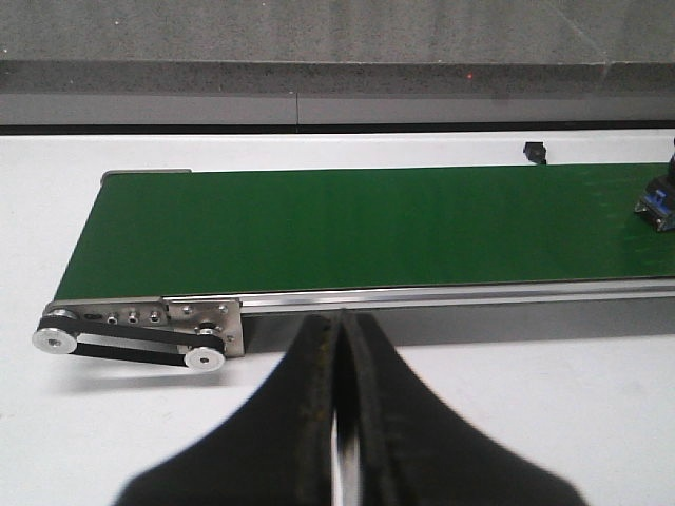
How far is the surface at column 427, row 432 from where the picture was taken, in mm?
Around 72 millimetres.

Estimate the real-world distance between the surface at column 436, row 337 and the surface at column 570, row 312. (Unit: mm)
Around 124 millimetres.

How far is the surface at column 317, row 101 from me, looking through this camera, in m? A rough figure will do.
Around 0.64 metres.

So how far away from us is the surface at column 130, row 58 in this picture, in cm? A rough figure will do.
Around 59 centimetres.

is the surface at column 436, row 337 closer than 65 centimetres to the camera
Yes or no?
Yes.

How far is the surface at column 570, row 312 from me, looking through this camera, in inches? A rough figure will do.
Around 18 inches.

